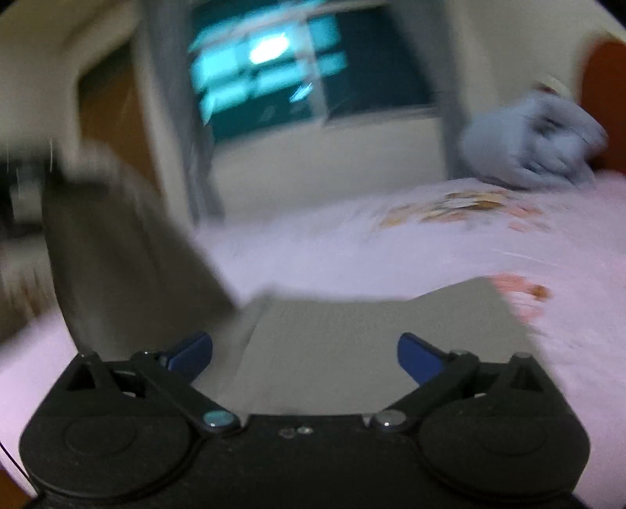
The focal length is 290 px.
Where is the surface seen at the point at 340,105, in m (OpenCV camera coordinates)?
(0.201, -1.057, 1.682)

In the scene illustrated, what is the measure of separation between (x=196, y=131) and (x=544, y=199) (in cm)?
190.8

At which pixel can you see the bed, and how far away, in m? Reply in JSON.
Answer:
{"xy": [391, 243], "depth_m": 0.561}

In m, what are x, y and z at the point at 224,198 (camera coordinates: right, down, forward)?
(-0.582, -0.479, 1.917)

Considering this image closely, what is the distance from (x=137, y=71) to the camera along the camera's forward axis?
1595mm

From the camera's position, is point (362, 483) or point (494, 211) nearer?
point (362, 483)

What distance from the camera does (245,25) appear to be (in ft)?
4.97

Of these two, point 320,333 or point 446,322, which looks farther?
point 320,333

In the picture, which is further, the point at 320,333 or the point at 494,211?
the point at 494,211

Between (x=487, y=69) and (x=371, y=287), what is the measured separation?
1.99 metres

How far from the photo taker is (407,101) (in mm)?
1609

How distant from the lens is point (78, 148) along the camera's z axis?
72.93 inches

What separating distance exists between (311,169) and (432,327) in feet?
5.48

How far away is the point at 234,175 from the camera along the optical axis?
1864 mm

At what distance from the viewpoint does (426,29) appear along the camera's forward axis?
1.26 m

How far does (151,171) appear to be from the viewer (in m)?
1.88

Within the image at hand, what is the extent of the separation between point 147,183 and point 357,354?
2205 millimetres

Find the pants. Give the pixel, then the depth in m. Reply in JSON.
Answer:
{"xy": [372, 337], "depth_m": 0.283}

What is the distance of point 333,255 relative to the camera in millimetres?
576
